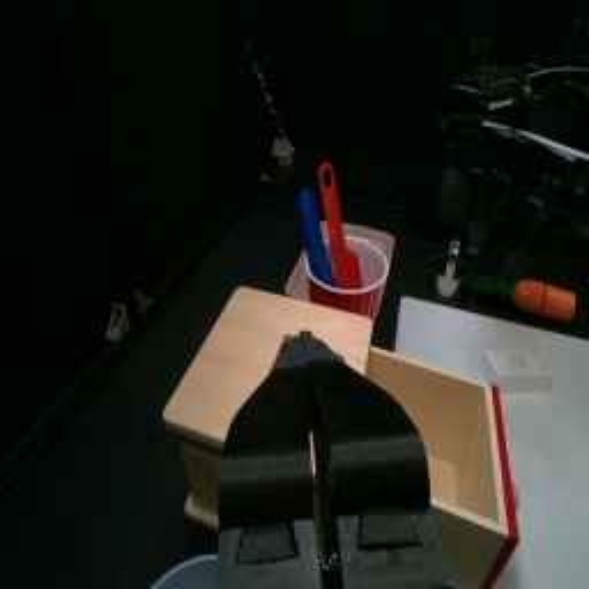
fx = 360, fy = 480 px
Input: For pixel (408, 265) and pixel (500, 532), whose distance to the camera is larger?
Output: Pixel (408, 265)
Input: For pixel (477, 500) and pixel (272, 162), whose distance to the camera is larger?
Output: Pixel (272, 162)
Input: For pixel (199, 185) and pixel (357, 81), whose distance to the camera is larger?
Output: Pixel (357, 81)
